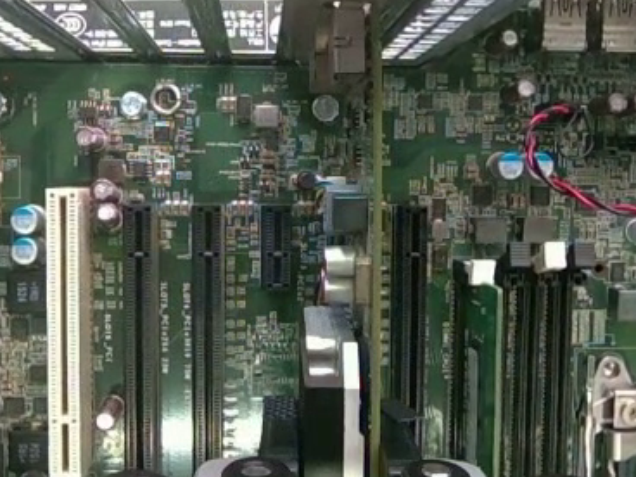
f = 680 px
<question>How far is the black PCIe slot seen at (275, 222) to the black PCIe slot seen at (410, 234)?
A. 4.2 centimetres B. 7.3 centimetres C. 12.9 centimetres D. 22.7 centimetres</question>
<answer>A. 4.2 centimetres</answer>
